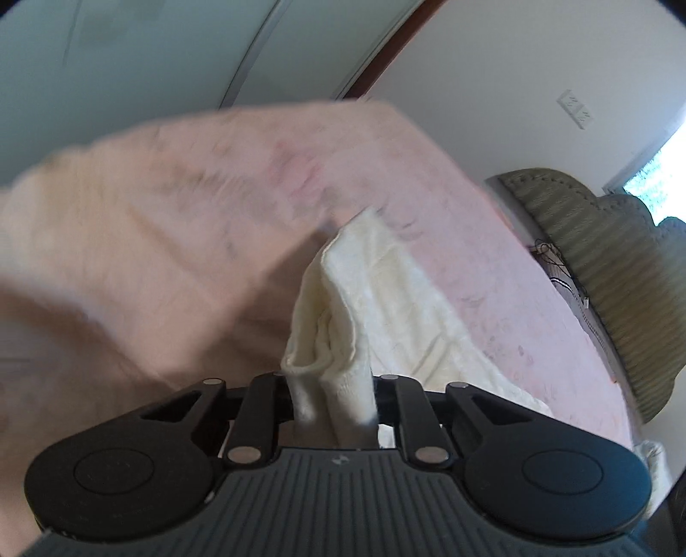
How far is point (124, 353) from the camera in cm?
12.8

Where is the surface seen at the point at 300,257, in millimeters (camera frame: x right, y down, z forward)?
(-27, -23, 228)

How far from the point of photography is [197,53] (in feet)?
1.578

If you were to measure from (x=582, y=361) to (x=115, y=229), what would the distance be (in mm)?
875

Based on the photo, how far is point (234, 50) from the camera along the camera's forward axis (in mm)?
564

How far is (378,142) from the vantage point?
1.447 feet

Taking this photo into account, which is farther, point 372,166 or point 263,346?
point 372,166

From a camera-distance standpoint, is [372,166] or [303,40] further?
[303,40]

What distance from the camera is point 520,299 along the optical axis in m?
0.492

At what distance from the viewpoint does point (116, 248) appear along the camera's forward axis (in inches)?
5.73

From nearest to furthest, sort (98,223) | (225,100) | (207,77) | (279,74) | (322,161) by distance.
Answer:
(98,223), (322,161), (207,77), (225,100), (279,74)

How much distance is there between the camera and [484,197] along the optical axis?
2.194 ft

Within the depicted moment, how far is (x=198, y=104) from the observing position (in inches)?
24.97

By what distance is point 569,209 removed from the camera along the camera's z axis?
3.806ft

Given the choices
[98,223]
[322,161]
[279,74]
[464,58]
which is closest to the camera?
[98,223]

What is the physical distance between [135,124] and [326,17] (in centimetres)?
64.1

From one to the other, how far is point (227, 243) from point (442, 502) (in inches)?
7.31

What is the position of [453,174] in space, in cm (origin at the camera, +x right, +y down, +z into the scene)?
(23.8, -24.0, 60.6)

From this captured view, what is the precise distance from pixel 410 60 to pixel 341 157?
1.278 metres

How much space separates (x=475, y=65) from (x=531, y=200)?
0.669m

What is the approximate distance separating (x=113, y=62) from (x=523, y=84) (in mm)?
1461

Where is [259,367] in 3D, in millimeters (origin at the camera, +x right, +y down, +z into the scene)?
(-44, 43, 171)

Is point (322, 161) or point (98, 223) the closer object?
point (98, 223)
